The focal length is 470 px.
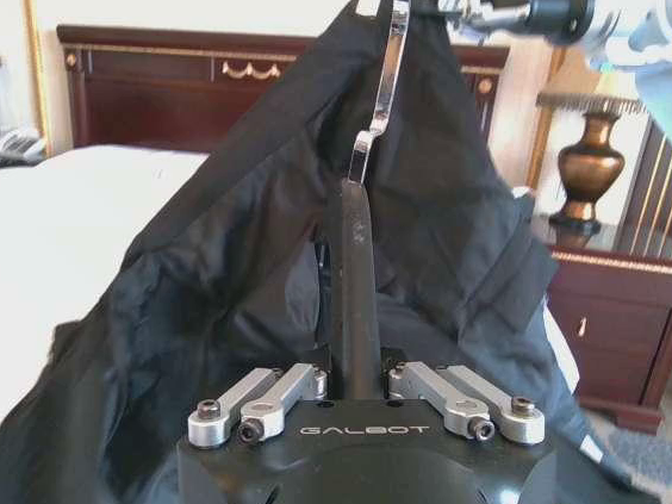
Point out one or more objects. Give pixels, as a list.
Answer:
- hook [390, 62]

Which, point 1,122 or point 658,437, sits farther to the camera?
point 1,122

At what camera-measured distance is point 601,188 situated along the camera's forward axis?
1627 millimetres

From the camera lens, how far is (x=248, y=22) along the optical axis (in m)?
1.99

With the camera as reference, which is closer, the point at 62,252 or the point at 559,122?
the point at 62,252

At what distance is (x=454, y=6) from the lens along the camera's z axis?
46.6 cm

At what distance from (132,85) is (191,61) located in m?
0.32

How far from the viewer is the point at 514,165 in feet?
6.35

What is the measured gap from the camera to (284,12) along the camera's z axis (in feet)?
6.38

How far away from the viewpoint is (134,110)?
7.099ft

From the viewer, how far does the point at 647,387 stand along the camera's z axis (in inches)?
60.71

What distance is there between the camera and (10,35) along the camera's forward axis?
2.23 metres

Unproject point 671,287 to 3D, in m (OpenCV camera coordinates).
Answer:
(1.007, 0.107, 1.421)

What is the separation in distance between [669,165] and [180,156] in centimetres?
194.9

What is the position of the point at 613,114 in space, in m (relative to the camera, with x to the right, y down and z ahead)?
(0.924, -0.457, 1.574)

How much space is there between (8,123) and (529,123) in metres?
2.52

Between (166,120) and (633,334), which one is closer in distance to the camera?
(633,334)

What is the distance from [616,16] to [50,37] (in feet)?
8.20
